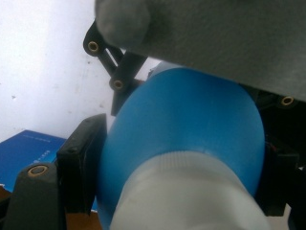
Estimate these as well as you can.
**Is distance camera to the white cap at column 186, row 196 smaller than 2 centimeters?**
No.

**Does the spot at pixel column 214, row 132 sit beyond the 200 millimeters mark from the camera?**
No.

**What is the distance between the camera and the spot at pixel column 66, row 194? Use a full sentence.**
In this image, the depth of the spot at pixel column 66, row 194 is roughly 7.3 centimeters.

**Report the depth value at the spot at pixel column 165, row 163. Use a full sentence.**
Along the camera's viewing axis, the spot at pixel column 165, row 163 is 5.7 centimeters out.

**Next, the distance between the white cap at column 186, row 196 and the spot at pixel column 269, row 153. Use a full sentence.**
A string stretched from the white cap at column 186, row 196 to the spot at pixel column 269, row 153 would measure 4.5 centimeters.

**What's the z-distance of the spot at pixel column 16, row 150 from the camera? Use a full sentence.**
In camera coordinates, the spot at pixel column 16, row 150 has a depth of 29.8 centimeters.

